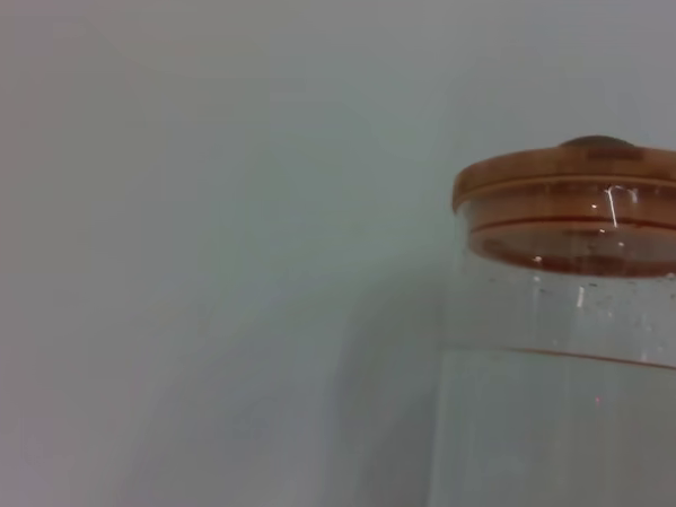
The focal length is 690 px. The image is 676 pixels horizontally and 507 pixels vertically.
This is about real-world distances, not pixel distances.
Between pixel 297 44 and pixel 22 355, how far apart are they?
0.874ft

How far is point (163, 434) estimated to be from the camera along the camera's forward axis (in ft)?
1.361

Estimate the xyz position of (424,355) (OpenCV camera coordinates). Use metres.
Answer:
(0.056, 0.065, 0.439)

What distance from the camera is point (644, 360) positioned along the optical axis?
0.302 meters

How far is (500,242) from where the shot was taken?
0.341 m

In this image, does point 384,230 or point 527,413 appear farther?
point 384,230

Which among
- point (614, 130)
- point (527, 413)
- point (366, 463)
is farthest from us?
point (614, 130)

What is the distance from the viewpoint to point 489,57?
1.587ft

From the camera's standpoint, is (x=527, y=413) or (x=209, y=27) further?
(x=209, y=27)

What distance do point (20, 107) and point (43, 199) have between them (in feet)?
0.206

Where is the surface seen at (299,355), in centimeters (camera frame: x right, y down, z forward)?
(-2.4, 6.4, 43.1)

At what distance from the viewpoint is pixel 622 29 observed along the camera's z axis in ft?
1.629

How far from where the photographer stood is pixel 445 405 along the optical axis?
1.147 ft

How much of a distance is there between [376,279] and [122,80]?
212 millimetres

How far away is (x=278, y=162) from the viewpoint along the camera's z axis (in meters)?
0.454

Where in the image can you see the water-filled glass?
(568,437)

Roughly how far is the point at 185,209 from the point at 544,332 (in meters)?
0.238

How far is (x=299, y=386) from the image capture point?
42.8 centimetres
